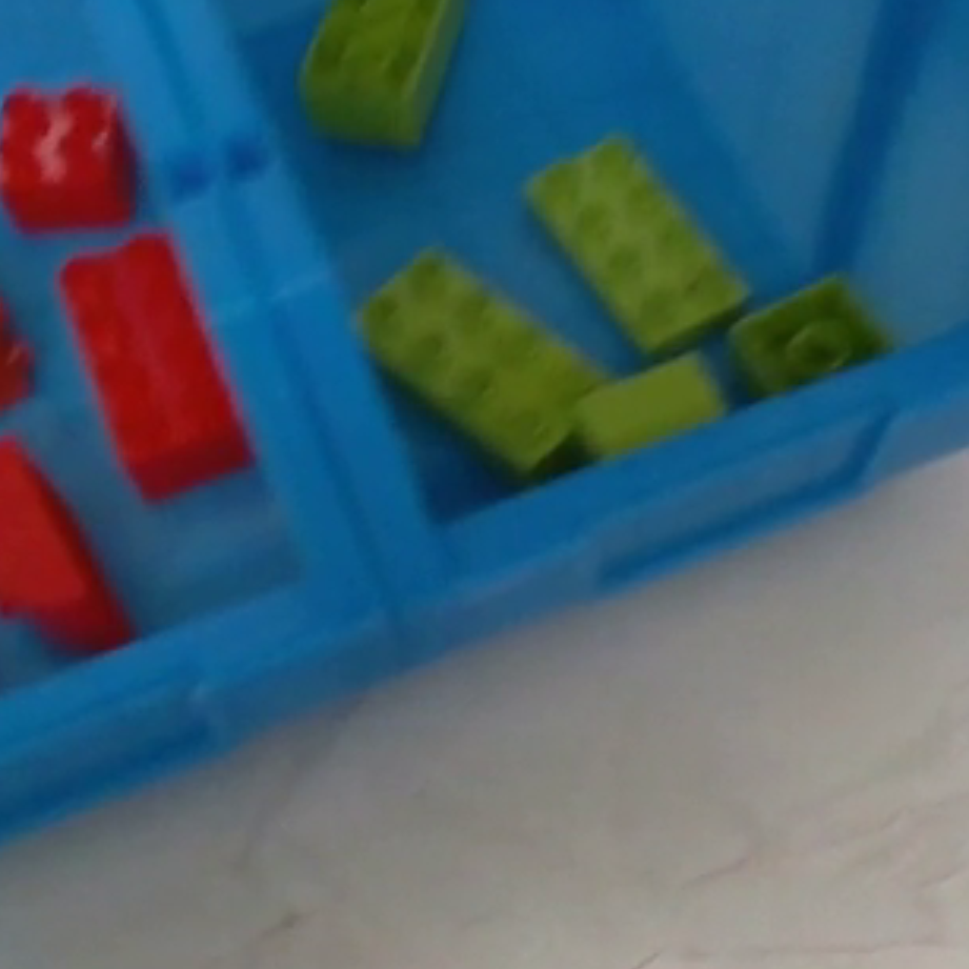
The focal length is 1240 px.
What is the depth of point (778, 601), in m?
0.304
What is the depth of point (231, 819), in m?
0.285
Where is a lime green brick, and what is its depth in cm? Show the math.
Pixel: (601, 200)
Edge pixels: (590, 280), (682, 208)
Span in pixels = sqrt((682 - 590)^2 + (280 - 208)^2) = 117 px
Physical span ≈ 3.2 cm
Distance from the camera = focal length * physical span / span in pixels = 1240 * 3.2 / 117 = 33.9 cm
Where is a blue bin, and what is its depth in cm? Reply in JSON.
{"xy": [831, 64], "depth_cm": 27.9}
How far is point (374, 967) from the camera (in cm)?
27.2
